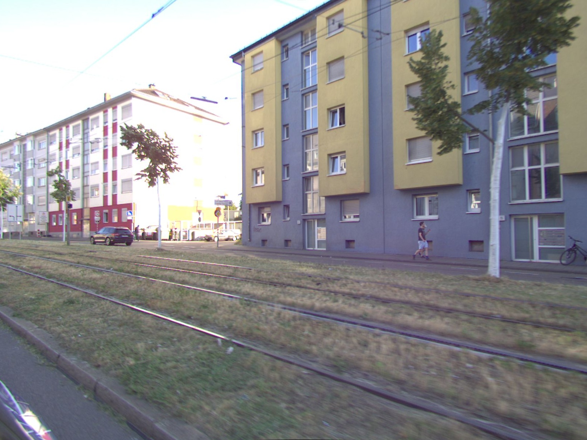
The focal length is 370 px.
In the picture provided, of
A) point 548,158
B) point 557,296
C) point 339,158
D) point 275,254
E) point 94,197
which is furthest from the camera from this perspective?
point 94,197

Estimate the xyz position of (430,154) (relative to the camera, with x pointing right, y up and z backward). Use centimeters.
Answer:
(681, 316, -1799)

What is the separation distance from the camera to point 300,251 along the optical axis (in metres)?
24.5

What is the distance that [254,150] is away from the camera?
1071 inches

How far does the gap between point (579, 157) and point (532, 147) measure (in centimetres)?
204

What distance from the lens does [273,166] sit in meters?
25.7

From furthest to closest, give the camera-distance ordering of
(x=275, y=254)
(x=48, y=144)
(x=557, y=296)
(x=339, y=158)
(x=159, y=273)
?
(x=48, y=144) → (x=275, y=254) → (x=339, y=158) → (x=159, y=273) → (x=557, y=296)

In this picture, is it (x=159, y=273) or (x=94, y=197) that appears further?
(x=94, y=197)

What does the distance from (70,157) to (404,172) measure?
160 feet

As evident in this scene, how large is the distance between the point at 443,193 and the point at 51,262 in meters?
16.8

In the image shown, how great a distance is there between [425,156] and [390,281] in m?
11.2

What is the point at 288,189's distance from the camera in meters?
25.4

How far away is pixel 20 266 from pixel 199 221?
29.8 m

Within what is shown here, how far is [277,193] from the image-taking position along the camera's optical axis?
2556 centimetres

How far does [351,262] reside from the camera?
18.1 m

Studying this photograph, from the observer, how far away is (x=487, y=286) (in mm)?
8481

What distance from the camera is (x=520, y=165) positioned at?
15807mm

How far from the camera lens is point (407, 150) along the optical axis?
18703 millimetres

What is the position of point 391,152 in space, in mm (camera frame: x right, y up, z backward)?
(5397, 3596, -19925)

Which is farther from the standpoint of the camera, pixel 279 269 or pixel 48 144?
pixel 48 144

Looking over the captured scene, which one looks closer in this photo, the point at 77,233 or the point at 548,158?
the point at 548,158

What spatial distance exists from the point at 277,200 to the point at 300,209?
1.93m

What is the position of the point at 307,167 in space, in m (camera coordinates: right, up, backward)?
(0.98, 3.46, -24.93)
